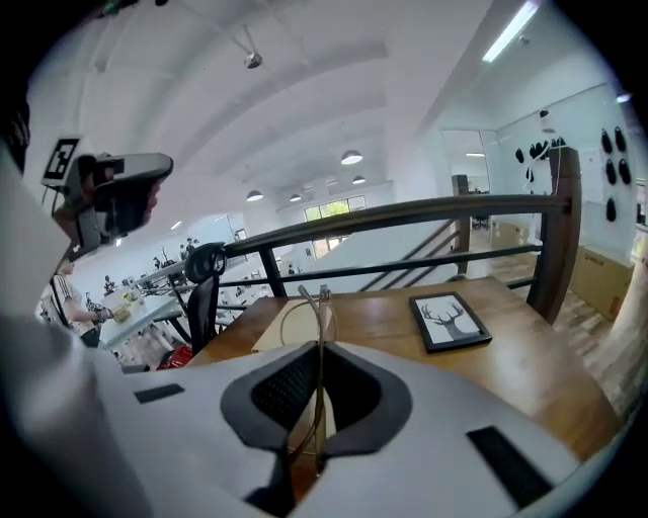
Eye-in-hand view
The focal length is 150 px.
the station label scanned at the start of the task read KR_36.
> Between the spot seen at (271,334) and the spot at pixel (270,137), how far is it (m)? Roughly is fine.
roughly 4.7 metres
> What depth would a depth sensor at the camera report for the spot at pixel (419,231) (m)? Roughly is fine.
roughly 1.7 metres
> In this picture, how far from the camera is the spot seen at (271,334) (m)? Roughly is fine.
roughly 0.4 metres
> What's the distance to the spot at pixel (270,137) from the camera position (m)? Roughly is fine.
roughly 3.2 metres
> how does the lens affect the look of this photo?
it's a wide fisheye view, with straight lines bending and the corners going black.
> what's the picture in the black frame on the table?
it shows a dark deer head with antlers on a white background.
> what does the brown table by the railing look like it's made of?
wood, or something wood-look
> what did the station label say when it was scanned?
KR_36
